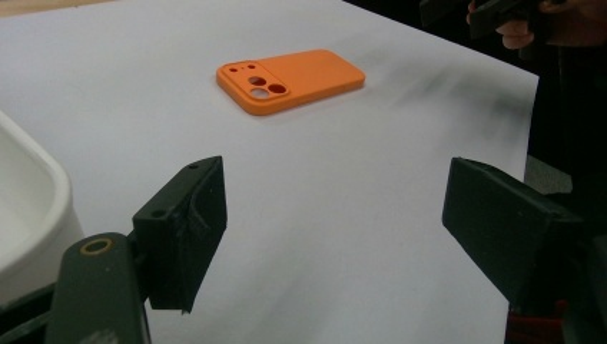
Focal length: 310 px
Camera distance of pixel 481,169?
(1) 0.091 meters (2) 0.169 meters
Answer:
1
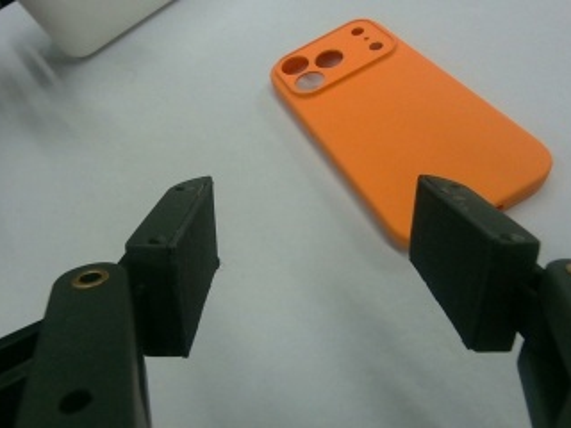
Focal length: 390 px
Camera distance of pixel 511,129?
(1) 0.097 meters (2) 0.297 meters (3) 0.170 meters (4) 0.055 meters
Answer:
3
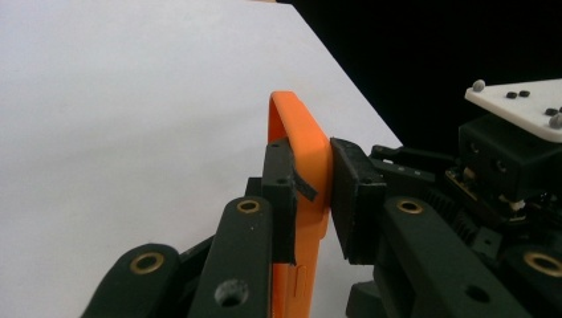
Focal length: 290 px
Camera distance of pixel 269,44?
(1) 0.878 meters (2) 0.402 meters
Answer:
2
